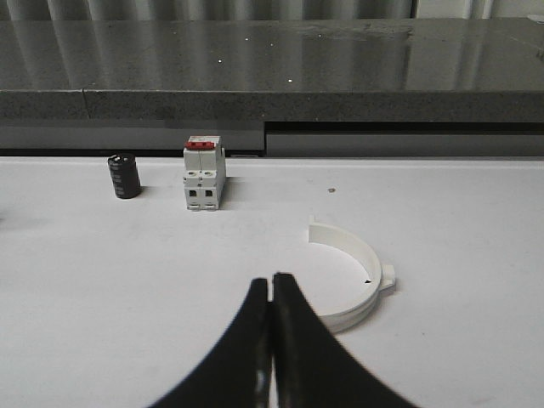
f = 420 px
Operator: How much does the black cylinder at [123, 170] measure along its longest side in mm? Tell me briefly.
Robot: The estimated length of the black cylinder at [123, 170] is 51 mm.
